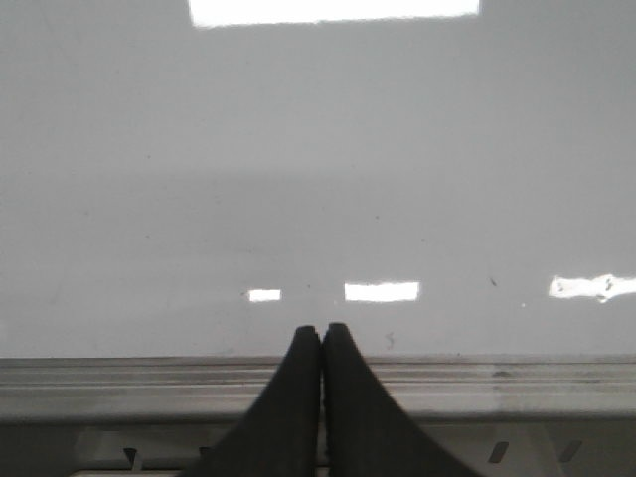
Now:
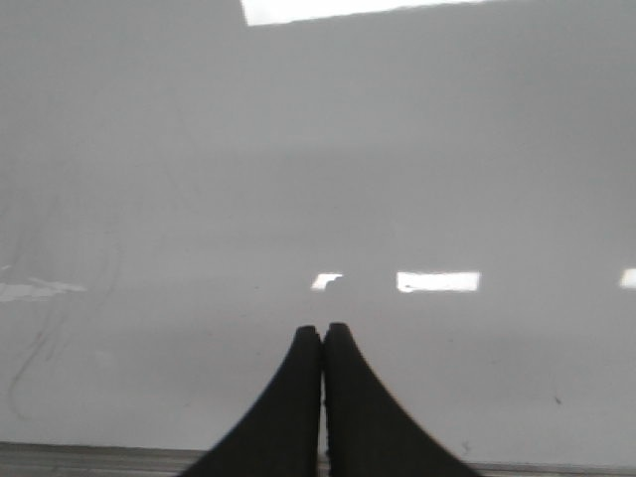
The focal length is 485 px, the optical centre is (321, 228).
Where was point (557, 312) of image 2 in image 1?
[498, 183]
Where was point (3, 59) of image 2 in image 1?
out of view
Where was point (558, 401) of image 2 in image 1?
[499, 284]
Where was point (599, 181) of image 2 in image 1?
[543, 38]
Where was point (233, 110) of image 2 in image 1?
out of view
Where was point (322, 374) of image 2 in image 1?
on the gripper
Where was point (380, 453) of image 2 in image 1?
on the gripper
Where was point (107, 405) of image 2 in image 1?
out of view
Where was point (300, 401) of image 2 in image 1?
on the gripper
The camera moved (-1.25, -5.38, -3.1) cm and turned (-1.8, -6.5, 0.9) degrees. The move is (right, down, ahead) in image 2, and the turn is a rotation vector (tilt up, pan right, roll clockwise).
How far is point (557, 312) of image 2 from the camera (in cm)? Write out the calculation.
Match in image 1: (498, 183)
Lens distortion: small
Without the rotation = (498, 183) rotated by (1.8, 6.5, -0.9) degrees = (563, 162)
Disparity in y = 162 − 312 = -150 px
Pixels from centre = 162 − 228 = -66 px
Depth = (focal length × move down − pixels from centre × move ahead) / disparity = (485 × (-5.38) − (-66) × (-3.1)) / (-150) = (-2609.3 − 204.6) / (-150) = -2813.9 / (-150) = 18.8 cm
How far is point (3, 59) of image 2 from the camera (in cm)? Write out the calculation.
Match in image 1: out of view, so can't triangulate
Depth ≈ 21.0 cm
